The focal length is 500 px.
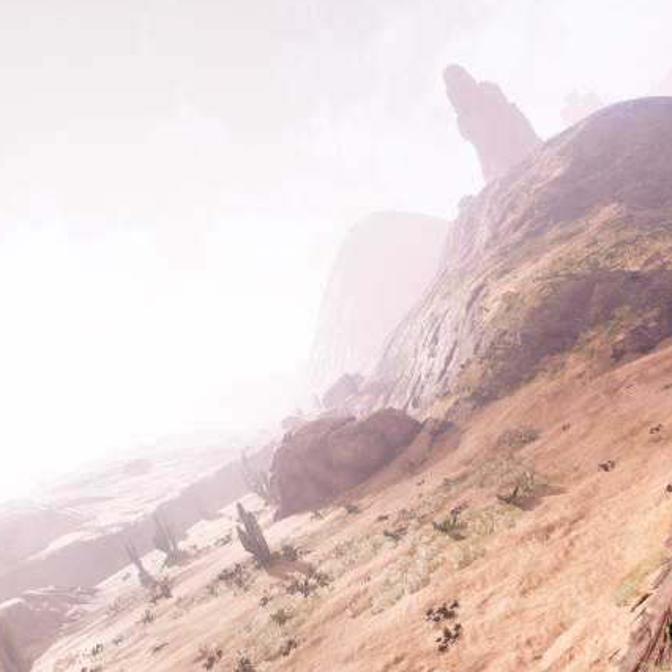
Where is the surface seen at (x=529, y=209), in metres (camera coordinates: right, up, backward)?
(23.23, 15.19, -58.84)

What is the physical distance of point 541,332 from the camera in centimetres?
3043

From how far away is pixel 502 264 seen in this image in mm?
49046

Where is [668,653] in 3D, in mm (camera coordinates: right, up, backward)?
(3003, -2861, -4505)

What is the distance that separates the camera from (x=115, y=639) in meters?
24.3

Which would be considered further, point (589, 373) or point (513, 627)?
point (589, 373)

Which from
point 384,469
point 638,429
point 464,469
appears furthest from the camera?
point 384,469

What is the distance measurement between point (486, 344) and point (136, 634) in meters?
25.8

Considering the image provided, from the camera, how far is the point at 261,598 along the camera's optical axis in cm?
1914

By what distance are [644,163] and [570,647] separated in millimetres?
57535

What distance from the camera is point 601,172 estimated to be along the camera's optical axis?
183 feet

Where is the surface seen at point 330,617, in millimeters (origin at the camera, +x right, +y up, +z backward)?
(-105, -7762, -14212)

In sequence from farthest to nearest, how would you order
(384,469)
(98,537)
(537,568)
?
(98,537) → (384,469) → (537,568)

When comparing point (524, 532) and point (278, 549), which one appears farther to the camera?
point (278, 549)

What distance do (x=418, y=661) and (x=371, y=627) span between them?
2639 millimetres

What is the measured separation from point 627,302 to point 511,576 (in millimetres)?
23122

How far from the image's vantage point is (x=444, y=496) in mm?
19530

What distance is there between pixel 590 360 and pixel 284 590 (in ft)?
60.3

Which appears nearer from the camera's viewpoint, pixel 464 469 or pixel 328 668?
pixel 328 668

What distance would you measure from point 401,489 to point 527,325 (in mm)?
14191

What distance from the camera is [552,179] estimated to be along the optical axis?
61.6 meters

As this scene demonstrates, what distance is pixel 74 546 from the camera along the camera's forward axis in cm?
6331

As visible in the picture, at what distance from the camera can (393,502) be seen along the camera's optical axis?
887 inches
